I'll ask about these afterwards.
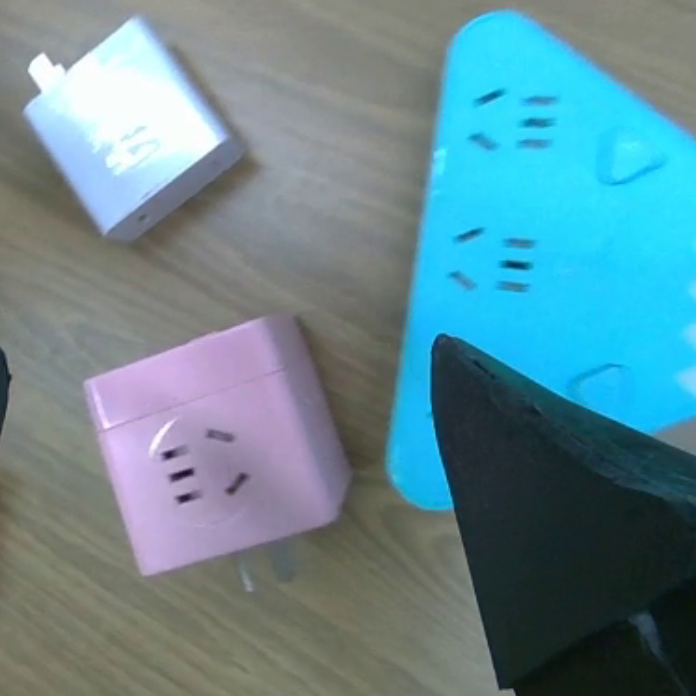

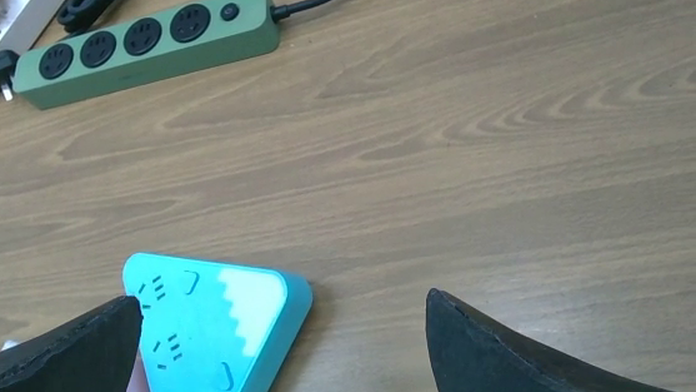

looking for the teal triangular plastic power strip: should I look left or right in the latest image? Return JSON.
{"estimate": "left"}

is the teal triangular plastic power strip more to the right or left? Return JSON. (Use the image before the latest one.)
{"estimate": "right"}

